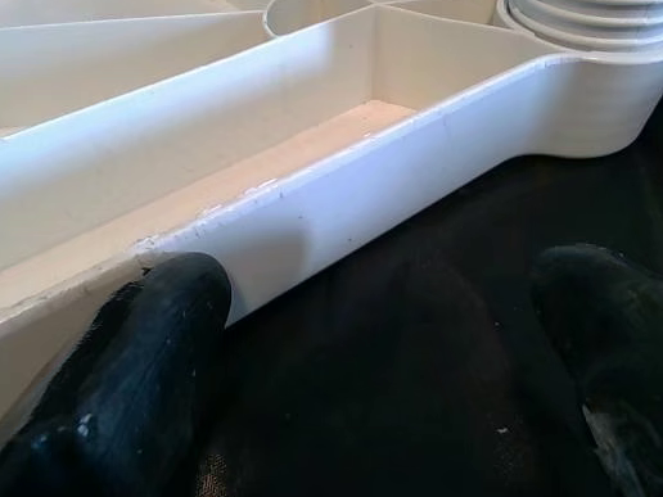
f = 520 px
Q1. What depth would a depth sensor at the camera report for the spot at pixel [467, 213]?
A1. 14.7 centimeters

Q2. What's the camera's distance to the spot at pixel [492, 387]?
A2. 11.2 centimeters

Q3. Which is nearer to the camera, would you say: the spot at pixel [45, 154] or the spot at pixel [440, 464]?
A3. the spot at pixel [440, 464]

